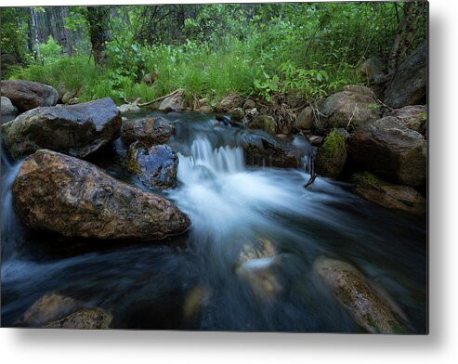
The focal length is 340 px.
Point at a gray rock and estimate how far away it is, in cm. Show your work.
Location: (391, 151)
Opposite edges: (356, 131), (425, 172)
Size in the image = √((425 − 356)² + (172 − 131)²) = 80 px
True size ≈ 49.9 cm
Depth = focal length × true size / size in the image = 340 × 49.9 / 80 = 212.1 cm
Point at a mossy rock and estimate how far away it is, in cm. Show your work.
Location: (332, 155)
Opposite edges: (326, 176), (336, 131)
Size in the image = √((336 − 326)² + (176 − 131)²) = 46 px
True size ≈ 30.1 cm
Depth = focal length × true size / size in the image = 340 × 30.1 / 46 = 222.5 cm
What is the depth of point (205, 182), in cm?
227.3
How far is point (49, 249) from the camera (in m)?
1.839
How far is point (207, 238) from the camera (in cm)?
199.9
